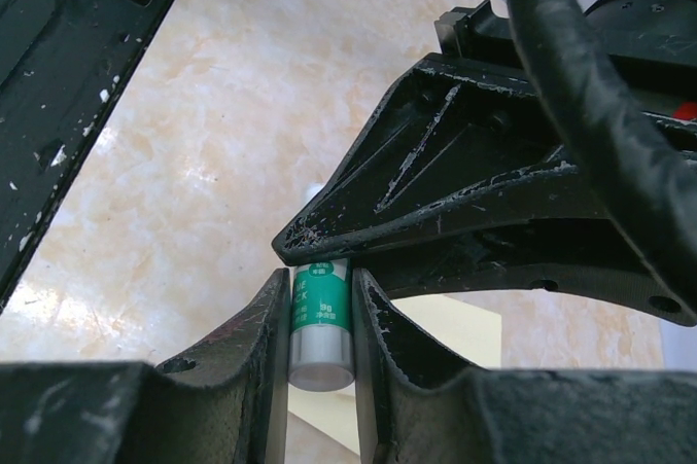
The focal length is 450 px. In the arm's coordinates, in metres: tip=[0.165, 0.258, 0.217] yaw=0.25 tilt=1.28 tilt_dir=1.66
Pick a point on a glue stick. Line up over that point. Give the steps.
Glue stick: at (321, 350)
Spot straight below the gripper: (324, 281)
Error right in the picture: about -0.009 m
Error up in the picture: about -0.023 m
Picture right, in the arm's axes = (cos(yaw), sin(yaw)) = (cos(0.25), sin(0.25)) = (0.969, 0.247)
Picture up, in the arm's axes = (-sin(yaw), cos(yaw)) = (-0.247, 0.969)
Move = error right * picture right + error up * picture up = -0.009 * (0.969, 0.247) + (-0.023) * (-0.247, 0.969) = (-0.003, -0.025) m
Target = tip + move = (0.165, 0.258) + (-0.003, -0.025) = (0.162, 0.233) m
Length of the move = sqrt((-0.003)^2 + (-0.025)^2) = 0.025 m
Lined up already (within 0.02 m)? 0.025 >= 0.02, so no
